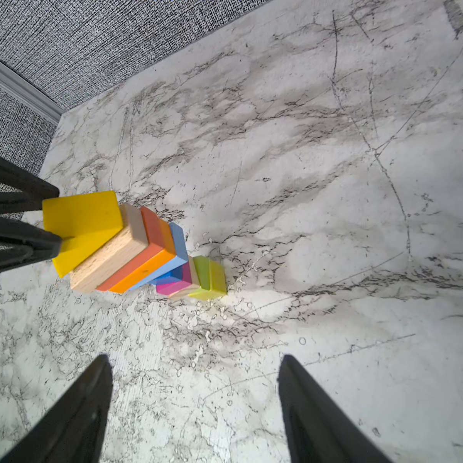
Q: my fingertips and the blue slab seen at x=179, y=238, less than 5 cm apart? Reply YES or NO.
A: NO.
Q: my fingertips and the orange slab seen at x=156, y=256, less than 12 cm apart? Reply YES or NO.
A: YES.
